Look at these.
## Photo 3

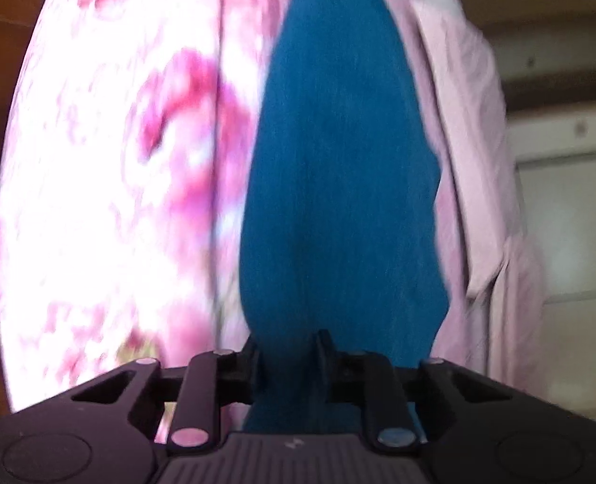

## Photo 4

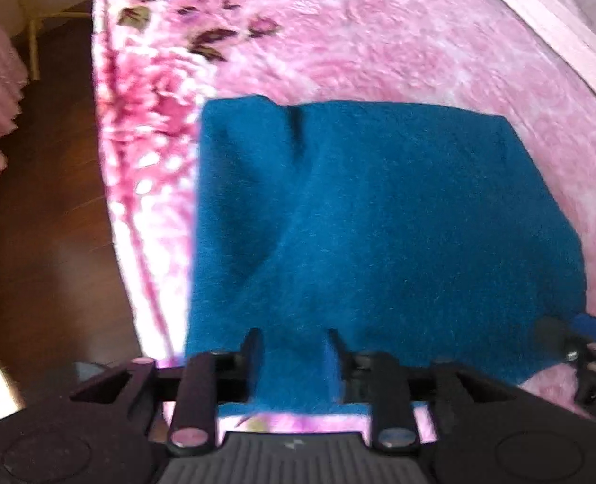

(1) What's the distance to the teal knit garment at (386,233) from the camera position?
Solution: About 9.1 in.
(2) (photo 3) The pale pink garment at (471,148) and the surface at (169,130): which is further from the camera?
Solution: The pale pink garment at (471,148).
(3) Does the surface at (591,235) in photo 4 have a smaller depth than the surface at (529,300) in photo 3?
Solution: Yes.
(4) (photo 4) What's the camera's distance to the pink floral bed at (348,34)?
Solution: About 15.2 in.
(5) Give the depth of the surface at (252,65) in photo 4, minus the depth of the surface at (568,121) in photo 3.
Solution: -46.6 in.
